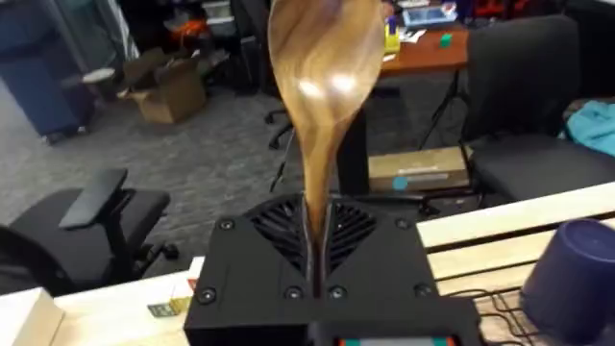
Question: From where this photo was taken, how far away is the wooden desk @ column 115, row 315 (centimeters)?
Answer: 43.8 cm

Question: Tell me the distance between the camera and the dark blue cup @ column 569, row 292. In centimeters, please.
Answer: 30.9 cm

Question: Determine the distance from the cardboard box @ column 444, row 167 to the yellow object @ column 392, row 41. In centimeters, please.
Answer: 73.5 cm

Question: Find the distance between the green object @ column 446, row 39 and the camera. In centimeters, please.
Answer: 139.8 cm

